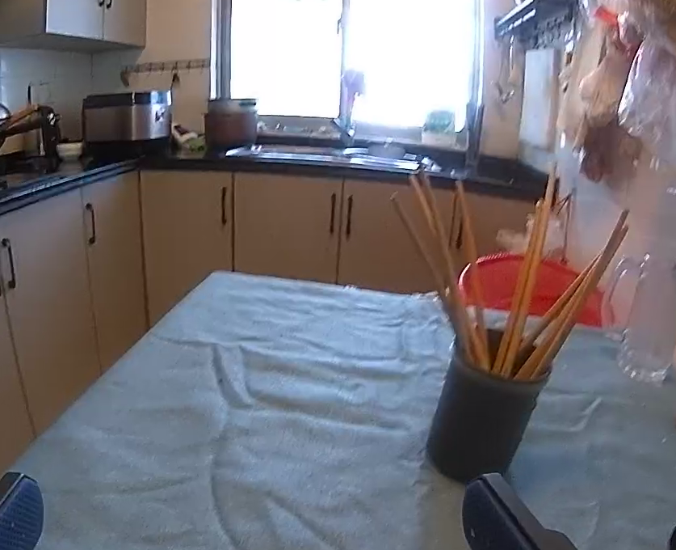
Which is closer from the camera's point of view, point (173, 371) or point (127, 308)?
point (173, 371)

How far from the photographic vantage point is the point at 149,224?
5.591 ft

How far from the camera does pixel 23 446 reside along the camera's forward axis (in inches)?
42.62

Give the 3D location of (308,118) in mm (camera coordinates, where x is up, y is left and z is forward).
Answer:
(697, 116, 2141)

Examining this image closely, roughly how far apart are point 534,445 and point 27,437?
49.82 inches

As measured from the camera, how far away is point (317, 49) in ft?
6.77

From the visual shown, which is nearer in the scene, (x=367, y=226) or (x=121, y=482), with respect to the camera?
(x=121, y=482)

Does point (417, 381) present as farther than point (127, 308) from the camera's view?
No

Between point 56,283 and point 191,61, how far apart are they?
50.42 inches

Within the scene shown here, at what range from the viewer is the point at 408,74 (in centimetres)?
203.2

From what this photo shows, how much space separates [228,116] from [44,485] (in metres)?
1.81

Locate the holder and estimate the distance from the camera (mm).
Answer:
[481,418], 341 mm

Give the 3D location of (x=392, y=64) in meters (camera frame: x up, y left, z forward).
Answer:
(0.914, -0.263, 2.026)

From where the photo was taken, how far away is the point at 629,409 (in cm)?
48.4

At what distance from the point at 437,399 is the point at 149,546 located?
304mm

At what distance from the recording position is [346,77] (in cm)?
184.9

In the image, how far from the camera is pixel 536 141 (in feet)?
5.41

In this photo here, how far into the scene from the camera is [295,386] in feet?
1.53
